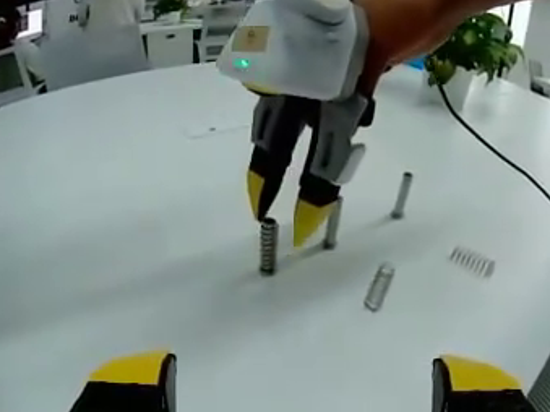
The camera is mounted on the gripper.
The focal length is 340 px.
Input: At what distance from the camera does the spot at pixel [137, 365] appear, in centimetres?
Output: 9.2 centimetres
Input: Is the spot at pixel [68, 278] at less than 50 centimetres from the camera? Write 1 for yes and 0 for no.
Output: 1
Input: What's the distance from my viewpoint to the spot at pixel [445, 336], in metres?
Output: 0.254 metres
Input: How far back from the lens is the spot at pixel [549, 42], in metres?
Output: 3.602 metres
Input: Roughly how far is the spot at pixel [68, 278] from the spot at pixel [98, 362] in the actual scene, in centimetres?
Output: 10.7 centimetres
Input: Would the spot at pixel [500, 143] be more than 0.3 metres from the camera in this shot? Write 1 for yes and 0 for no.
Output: 1
